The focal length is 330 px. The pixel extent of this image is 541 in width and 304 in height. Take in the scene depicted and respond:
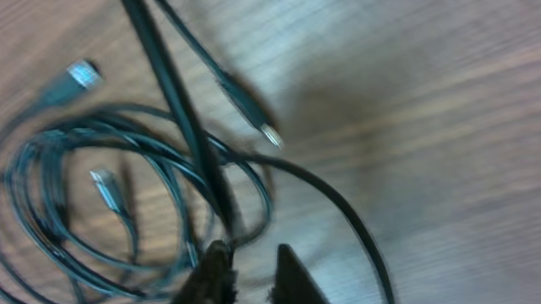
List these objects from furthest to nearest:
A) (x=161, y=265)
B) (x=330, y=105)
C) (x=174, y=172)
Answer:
1. (x=161, y=265)
2. (x=174, y=172)
3. (x=330, y=105)

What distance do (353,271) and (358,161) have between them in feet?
0.234

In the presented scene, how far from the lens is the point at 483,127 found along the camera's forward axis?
174 mm

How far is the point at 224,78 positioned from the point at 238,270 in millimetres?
125

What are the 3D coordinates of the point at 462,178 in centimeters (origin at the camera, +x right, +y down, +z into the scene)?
(10.5, 1.4, 18.3)

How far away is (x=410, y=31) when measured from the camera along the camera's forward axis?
167mm

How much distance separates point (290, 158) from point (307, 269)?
7.4cm

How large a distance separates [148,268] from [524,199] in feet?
0.759

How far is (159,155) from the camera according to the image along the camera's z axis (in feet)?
0.645

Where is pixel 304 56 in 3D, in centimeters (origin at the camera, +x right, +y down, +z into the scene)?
(1.8, -5.2, 17.7)

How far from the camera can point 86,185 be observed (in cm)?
21.8

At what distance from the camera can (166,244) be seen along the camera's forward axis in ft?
0.725

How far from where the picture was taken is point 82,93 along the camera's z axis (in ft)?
0.654

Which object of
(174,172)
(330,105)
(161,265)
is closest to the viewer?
(330,105)

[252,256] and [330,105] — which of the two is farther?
[252,256]

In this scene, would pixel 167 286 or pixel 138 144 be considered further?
pixel 167 286

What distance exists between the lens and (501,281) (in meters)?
0.196

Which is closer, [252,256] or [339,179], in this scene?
[339,179]

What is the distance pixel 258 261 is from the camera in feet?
0.704

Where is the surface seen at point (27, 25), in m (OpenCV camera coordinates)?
(-0.151, -0.078, 0.193)

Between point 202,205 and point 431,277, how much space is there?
14.5 cm

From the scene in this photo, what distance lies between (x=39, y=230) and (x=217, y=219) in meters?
0.131

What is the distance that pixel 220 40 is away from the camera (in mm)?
180
